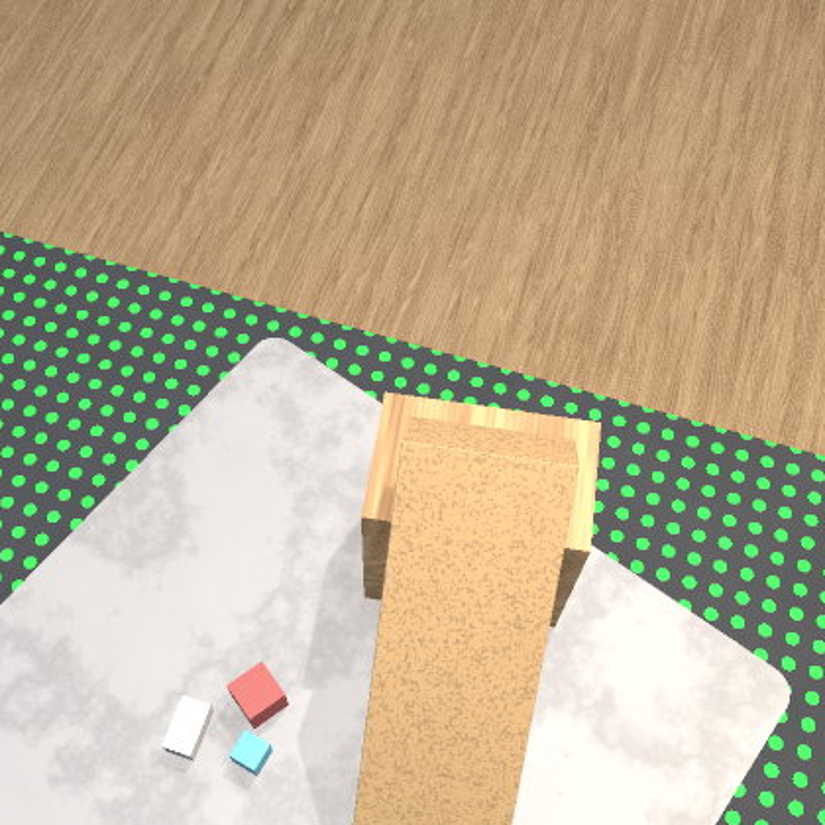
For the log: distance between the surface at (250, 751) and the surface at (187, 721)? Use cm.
4.4 cm
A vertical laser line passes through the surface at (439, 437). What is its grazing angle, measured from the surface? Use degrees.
47°
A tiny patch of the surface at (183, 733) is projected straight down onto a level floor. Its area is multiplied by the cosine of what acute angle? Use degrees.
1°
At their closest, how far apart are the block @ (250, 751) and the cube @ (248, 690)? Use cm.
0.5 cm
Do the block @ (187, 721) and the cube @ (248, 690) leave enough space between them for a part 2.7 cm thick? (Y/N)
N
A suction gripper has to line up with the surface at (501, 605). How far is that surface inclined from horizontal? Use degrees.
46°
